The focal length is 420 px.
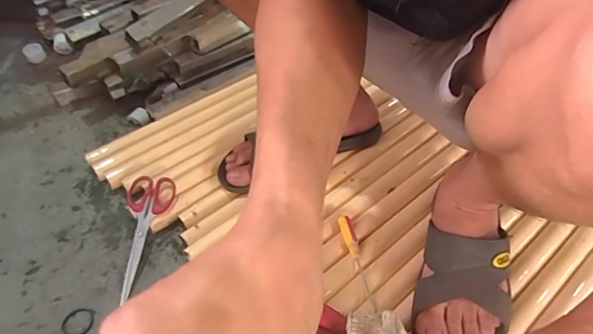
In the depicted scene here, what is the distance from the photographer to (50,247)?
0.58 meters

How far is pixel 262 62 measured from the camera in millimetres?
288

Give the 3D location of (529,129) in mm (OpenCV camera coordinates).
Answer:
(112, -18, 198)

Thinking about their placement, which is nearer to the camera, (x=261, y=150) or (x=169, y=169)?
(x=261, y=150)

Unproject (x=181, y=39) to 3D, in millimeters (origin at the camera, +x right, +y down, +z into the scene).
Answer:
(-213, -238, 791)

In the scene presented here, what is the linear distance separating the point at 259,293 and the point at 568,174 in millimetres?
139

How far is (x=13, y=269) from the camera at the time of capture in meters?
0.56

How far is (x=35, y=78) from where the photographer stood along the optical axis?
83.9cm

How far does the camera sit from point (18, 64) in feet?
2.88

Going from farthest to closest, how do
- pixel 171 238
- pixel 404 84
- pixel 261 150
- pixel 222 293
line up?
pixel 171 238 → pixel 404 84 → pixel 261 150 → pixel 222 293

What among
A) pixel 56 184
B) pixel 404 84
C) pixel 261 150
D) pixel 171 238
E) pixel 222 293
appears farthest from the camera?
pixel 56 184

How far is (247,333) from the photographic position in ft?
0.51

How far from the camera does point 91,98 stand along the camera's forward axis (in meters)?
0.79

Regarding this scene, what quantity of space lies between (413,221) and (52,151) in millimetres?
587

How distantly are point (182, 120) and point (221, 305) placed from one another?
60.4cm

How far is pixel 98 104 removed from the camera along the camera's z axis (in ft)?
2.58

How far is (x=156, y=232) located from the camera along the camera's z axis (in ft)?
1.93

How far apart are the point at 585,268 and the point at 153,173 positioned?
592 mm

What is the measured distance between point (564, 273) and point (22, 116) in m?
0.89

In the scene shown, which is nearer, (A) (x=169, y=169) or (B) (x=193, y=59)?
(A) (x=169, y=169)

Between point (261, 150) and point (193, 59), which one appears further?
point (193, 59)

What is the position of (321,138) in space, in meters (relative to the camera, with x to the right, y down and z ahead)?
(0.015, -0.017, 0.247)

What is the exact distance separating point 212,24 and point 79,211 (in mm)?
417
